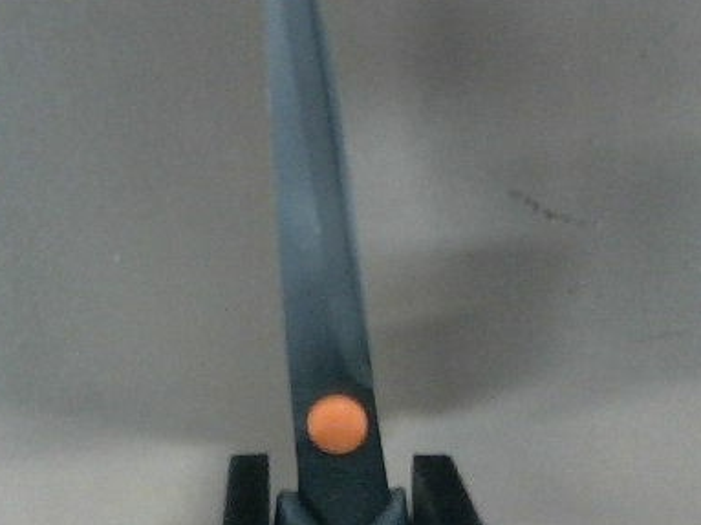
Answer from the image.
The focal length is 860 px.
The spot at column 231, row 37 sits 15.5 centimeters from the camera.
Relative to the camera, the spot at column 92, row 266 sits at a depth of 16.6 centimeters.
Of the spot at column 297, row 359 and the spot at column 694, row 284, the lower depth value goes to the spot at column 297, row 359.
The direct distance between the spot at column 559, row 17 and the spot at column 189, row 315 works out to 8.9 centimeters.
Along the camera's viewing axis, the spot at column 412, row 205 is 16.7 centimeters out.
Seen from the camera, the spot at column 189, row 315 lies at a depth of 17.1 centimeters.
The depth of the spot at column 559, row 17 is 15.8 centimeters.
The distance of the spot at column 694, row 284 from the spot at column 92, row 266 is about 12.0 centimeters.
